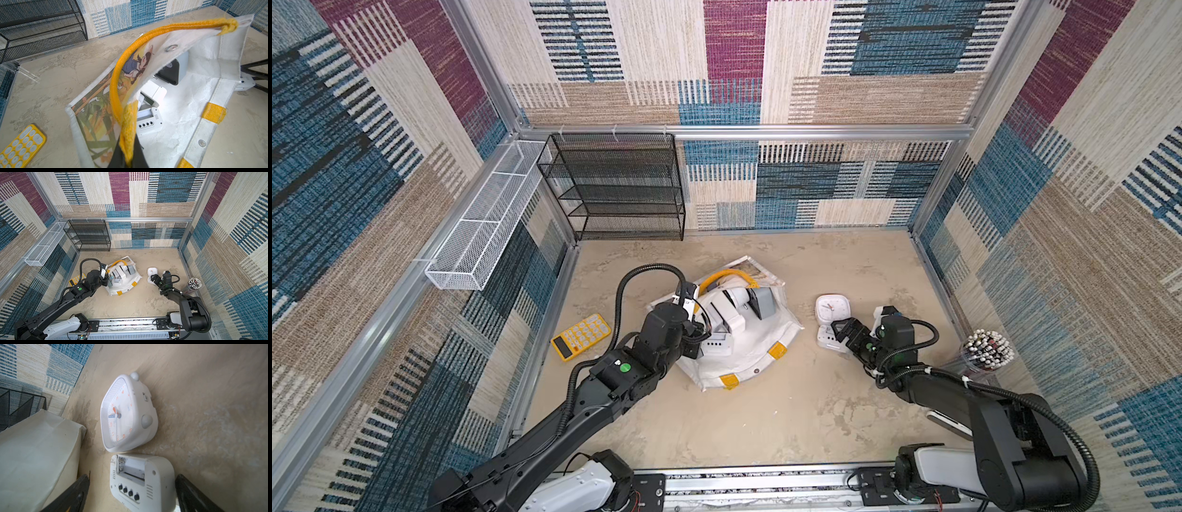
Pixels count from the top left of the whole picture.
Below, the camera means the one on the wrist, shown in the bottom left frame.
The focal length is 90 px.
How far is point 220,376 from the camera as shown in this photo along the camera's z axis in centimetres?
9.3

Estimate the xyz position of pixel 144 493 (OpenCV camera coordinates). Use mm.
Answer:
(12, 67, 102)

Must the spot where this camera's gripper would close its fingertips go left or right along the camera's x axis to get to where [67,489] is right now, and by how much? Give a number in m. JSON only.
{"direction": "left", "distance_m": 0.052}

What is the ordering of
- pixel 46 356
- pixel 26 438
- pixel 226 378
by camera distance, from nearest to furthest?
pixel 226 378
pixel 26 438
pixel 46 356

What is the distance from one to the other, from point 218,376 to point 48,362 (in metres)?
0.555

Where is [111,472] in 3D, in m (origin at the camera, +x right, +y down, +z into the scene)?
(-0.032, 0.064, 0.143)

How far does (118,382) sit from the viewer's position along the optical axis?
5.31 inches

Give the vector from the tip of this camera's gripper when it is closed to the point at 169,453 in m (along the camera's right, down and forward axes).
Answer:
(0.046, -0.020, 0.023)

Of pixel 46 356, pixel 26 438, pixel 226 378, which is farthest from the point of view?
pixel 46 356

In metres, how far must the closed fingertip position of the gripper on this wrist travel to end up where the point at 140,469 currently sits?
0.027

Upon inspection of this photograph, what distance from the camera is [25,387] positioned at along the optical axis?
44.0 cm

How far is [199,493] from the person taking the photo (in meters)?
0.070

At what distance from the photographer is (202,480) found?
0.094 meters

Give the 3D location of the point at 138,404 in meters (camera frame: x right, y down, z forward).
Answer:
(0.007, -0.023, 0.100)

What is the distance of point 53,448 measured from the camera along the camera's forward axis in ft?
0.690

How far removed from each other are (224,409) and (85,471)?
1.050 feet

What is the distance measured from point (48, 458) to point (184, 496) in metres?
0.243

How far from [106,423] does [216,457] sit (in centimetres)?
14.9

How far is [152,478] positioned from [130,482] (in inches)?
1.32

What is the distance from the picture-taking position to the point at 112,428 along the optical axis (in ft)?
0.502

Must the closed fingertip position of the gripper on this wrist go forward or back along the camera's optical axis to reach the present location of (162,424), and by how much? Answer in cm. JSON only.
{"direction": "forward", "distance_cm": 3.3}

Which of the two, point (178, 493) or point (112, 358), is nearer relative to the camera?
point (178, 493)

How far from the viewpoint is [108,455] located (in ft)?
0.670

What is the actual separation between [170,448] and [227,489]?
0.057m

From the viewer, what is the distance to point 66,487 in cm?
20.5

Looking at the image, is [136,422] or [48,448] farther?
[48,448]

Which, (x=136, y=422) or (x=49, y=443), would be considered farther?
(x=49, y=443)
